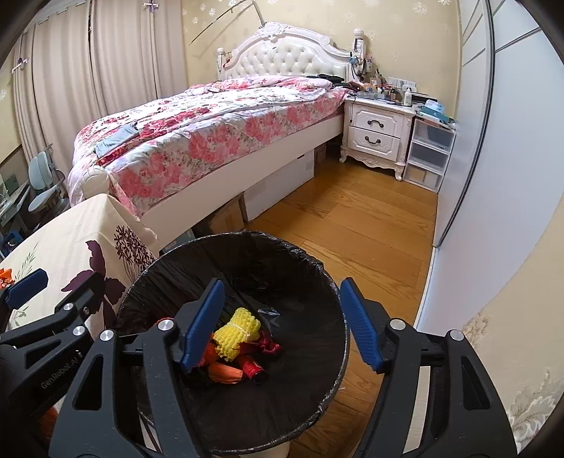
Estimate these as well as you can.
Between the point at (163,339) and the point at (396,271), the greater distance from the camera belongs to the point at (396,271).
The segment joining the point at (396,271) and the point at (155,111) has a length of 1547mm.
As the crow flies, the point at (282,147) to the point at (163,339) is 1113mm.
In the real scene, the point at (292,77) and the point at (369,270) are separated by 1486mm, point to point.
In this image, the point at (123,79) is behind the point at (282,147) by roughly 594mm.
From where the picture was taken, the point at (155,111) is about 993mm away.
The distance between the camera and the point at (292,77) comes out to 1410mm.
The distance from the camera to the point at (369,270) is 905mm.
